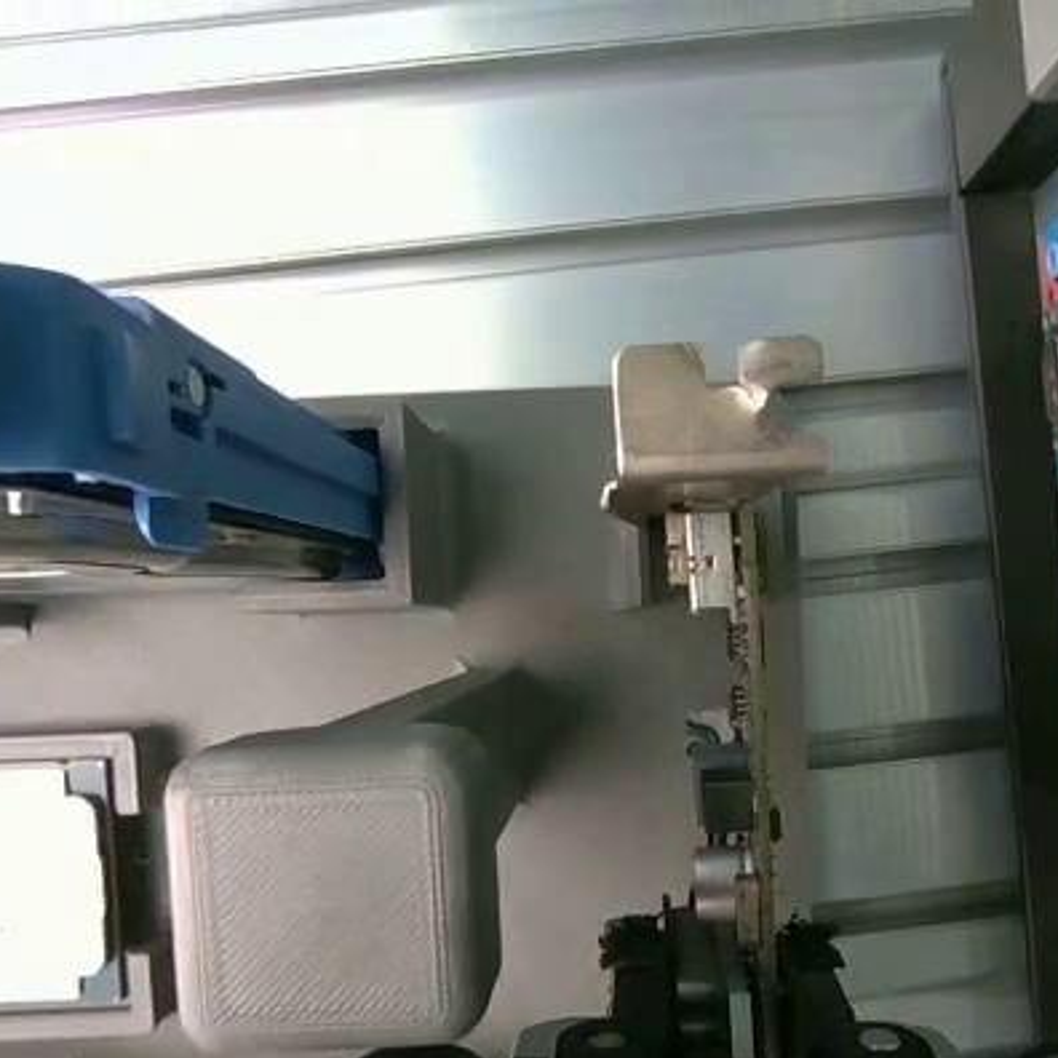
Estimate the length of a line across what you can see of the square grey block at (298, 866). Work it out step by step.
Actual size ~ 3.0 cm
Opposite edges: (168, 875), (496, 854)
Size in the image = sqrt((496 - 168)**2 + (875 - 854)**2) = 329 px
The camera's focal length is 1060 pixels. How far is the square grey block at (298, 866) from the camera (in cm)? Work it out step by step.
Depth = focal length * actual size / size in the image = 1060 * 3.0 / 329 = 9.7 cm
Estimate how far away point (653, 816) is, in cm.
23.7
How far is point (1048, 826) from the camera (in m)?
0.226
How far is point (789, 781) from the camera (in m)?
0.237
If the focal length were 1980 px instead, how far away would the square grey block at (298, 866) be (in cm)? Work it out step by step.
Depth = focal length * actual size / size in the image = 1980 * 3.0 / 329 = 18.1 cm
